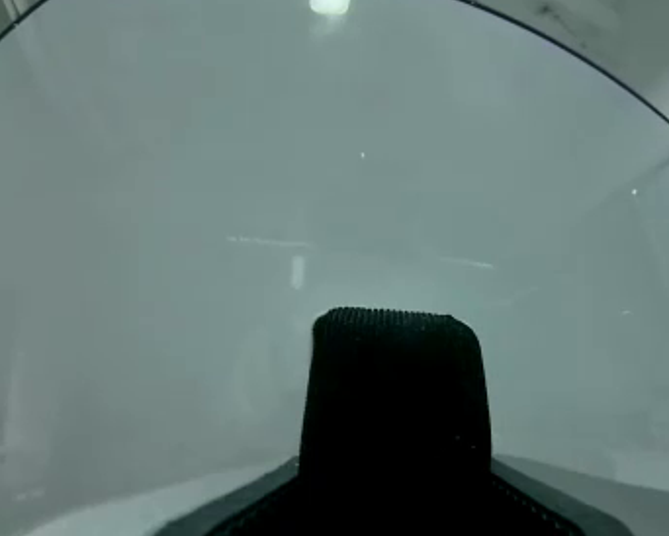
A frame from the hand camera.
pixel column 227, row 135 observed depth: 162 millimeters
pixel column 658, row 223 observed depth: 184 millimeters
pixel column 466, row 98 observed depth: 201 millimeters
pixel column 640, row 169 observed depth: 214 millimeters
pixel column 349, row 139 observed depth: 166 millimeters
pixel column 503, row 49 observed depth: 251 millimeters
